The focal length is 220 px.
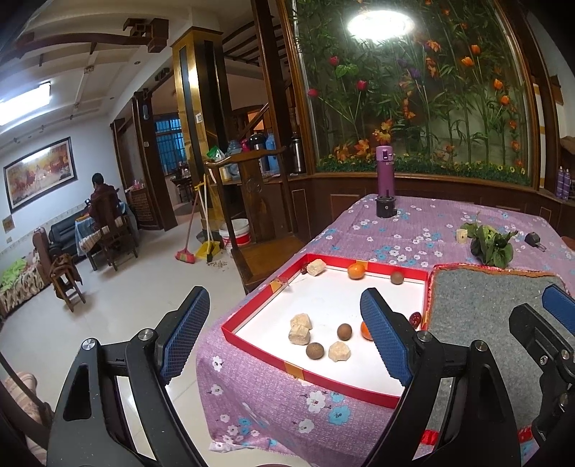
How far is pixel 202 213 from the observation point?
2388mm

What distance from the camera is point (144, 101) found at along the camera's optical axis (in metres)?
2.635

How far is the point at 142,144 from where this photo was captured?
2859 millimetres

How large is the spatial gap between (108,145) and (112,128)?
40.4 cm

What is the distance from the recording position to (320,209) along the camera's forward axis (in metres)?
1.747

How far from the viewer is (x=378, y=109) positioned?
1.251m

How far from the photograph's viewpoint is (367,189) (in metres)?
1.481

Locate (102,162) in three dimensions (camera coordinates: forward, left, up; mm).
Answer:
(3262, 3770, 1498)

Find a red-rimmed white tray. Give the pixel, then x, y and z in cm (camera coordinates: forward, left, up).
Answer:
[259, 340], at (29.5, 3.7, -15.2)

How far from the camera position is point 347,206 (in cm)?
161.6

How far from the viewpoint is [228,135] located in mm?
2118

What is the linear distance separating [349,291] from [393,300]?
8.2cm

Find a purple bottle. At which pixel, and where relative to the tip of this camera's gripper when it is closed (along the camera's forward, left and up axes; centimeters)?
(385, 172), offset (55.3, -34.6, 25.0)

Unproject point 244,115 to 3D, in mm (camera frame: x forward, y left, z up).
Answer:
(5101, 1048, 3118)

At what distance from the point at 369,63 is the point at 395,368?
1709 mm

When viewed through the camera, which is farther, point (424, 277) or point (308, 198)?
point (308, 198)

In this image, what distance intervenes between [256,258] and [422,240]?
2.609 feet

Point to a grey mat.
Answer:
(485,313)

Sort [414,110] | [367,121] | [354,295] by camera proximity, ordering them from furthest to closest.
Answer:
[367,121], [414,110], [354,295]

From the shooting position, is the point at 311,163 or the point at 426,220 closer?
the point at 426,220
